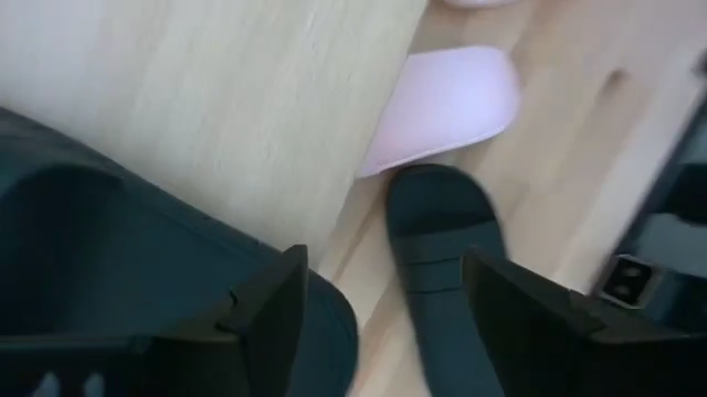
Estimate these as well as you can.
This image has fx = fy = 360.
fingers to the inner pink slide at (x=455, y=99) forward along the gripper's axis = 0.209 m
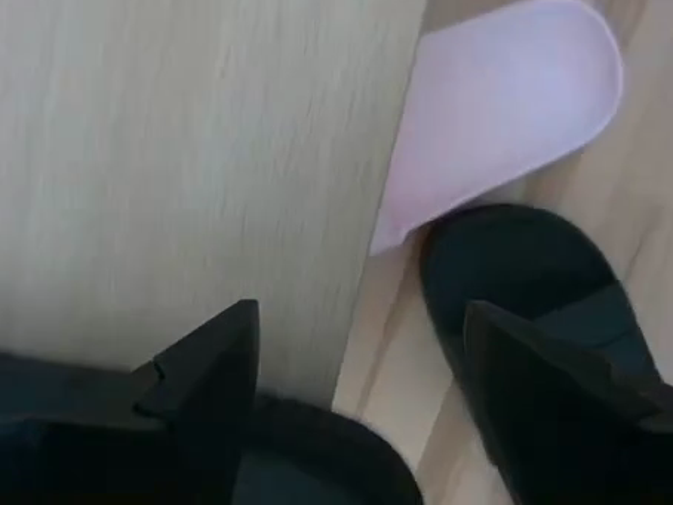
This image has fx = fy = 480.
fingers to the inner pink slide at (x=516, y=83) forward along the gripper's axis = 0.151 m
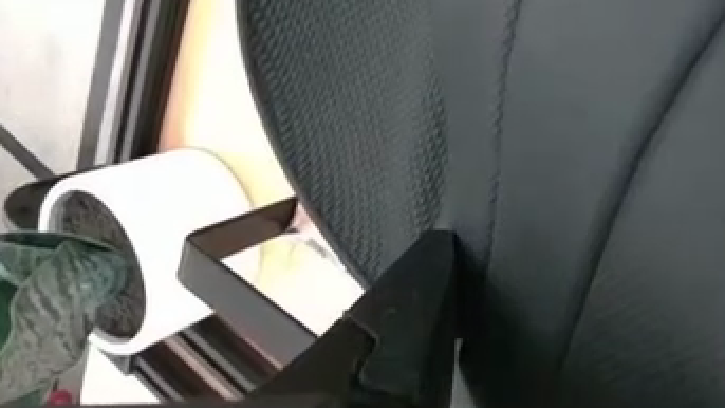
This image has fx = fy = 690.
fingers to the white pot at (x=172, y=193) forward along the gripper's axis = 0.235 m
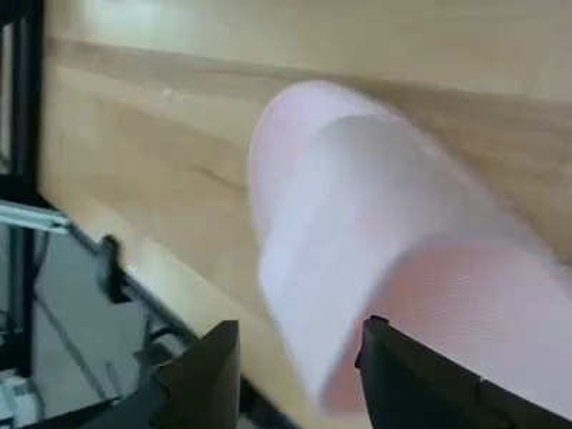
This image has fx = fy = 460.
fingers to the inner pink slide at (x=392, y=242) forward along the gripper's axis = 0.045 m
